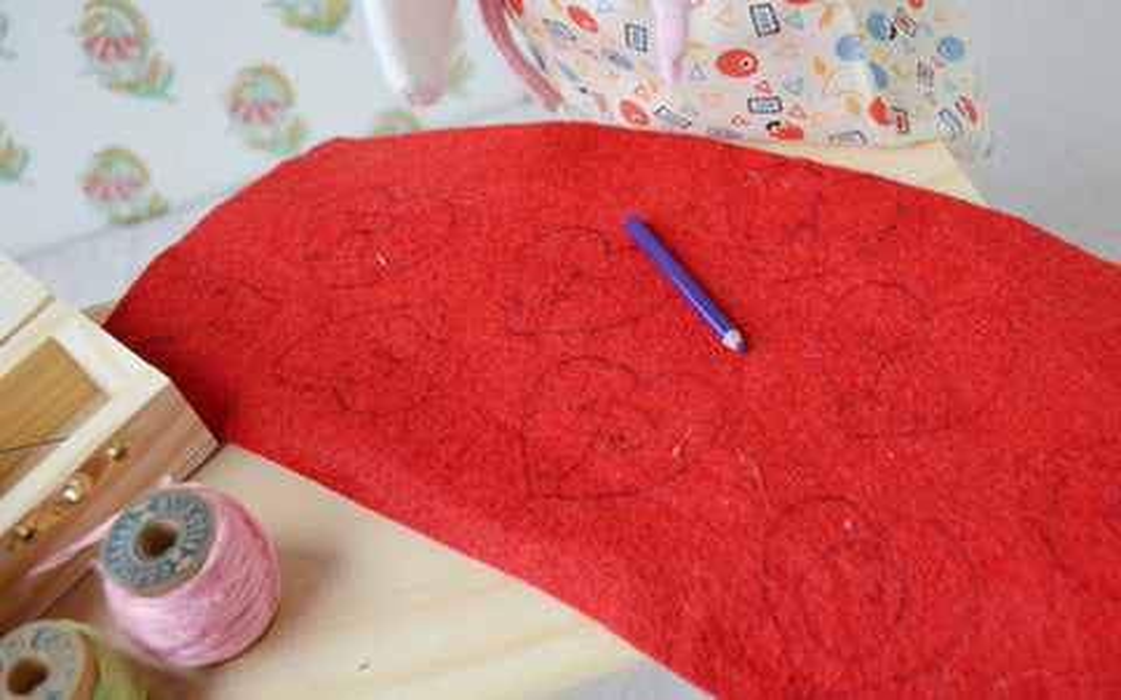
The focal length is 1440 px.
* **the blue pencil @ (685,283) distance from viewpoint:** 18.8 inches.
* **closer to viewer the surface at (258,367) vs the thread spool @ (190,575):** The thread spool @ (190,575).
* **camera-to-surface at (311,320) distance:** 19.9 inches.
